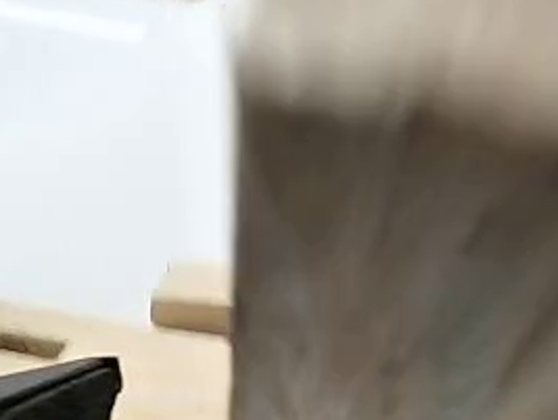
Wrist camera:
Question: Depth estimate for the point at (x=414, y=418), please.
(1) 3.2 centimeters (2) 6.2 centimeters
Answer: (2) 6.2 centimeters

Question: Estimate how far from the lens the point at (x=38, y=251) is.
(1) 80.2 centimeters (2) 39.3 centimeters
Answer: (2) 39.3 centimeters

Question: The point at (x=538, y=216) or the point at (x=220, y=72): which one is farther away from the camera?
(1) the point at (x=538, y=216) (2) the point at (x=220, y=72)
Answer: (2) the point at (x=220, y=72)

Question: Check which of the point at (x=55, y=295) and the point at (x=483, y=203) is farther from the camera.
(1) the point at (x=55, y=295) (2) the point at (x=483, y=203)
Answer: (1) the point at (x=55, y=295)

Question: Can you measure the point at (x=483, y=203) to the point at (x=527, y=301) (centimetres)?
Answer: 1.1 centimeters

Question: Distance of the point at (x=527, y=301) from the lens?
(1) 10.1 centimeters (2) 5.0 centimeters (3) 20.2 centimeters
Answer: (2) 5.0 centimeters

